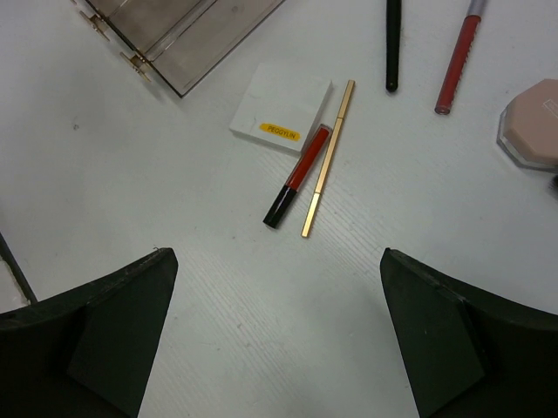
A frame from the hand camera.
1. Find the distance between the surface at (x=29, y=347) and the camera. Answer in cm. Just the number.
6.5
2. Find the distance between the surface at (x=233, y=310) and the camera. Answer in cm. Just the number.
29.6
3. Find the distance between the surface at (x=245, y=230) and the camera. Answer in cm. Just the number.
31.0
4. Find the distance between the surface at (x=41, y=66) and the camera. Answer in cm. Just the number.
41.7
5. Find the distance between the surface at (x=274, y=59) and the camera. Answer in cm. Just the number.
34.4
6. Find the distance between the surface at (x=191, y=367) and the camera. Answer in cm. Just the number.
29.2
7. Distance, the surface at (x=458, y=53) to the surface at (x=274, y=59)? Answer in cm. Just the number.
16.8
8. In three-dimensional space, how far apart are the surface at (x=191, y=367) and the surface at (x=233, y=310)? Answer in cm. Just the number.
6.1
